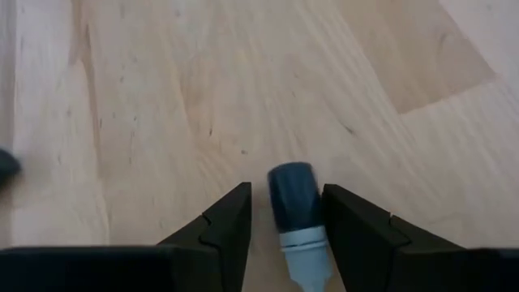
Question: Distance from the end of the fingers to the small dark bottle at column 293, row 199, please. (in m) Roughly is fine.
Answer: Approx. 0.02 m

